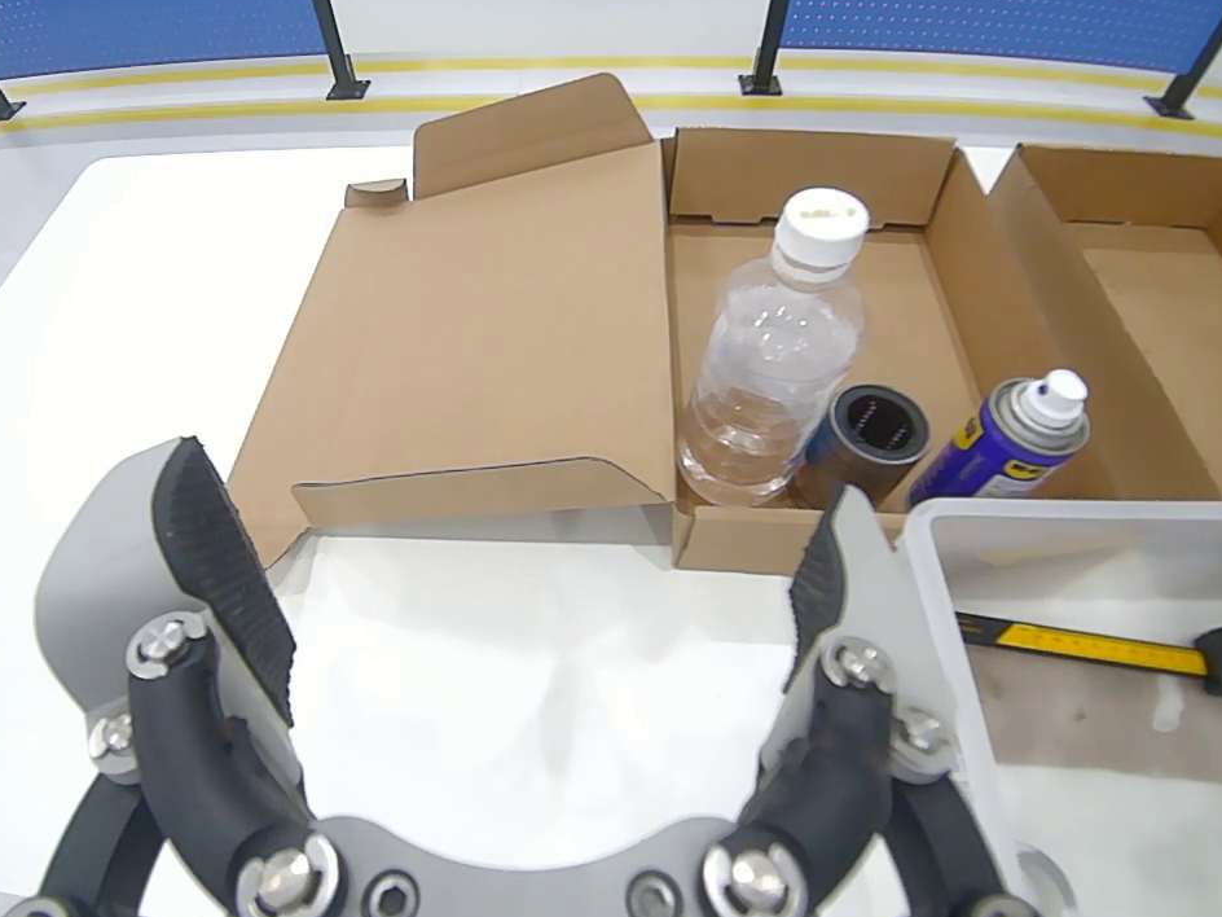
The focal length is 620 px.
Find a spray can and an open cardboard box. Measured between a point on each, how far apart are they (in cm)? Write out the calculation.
Spray can: at (1007, 442), depth ≈ 27.8 cm
Open cardboard box: at (486, 347), depth ≈ 39.1 cm
Difference across the image ≈ 25.8 cm
Depth difference = 39.1 − 27.8 = 11.3 cm
Total distance = √(difference across the image² + depth difference²) = √(25.8² + 11.3²) = 28.2 cm
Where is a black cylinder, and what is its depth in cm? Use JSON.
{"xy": [878, 430], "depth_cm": 32.5}
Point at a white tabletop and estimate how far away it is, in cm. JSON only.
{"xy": [20, 504], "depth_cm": 39.1}
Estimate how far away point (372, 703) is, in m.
0.317
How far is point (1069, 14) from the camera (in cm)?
185.9
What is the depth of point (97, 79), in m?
2.306
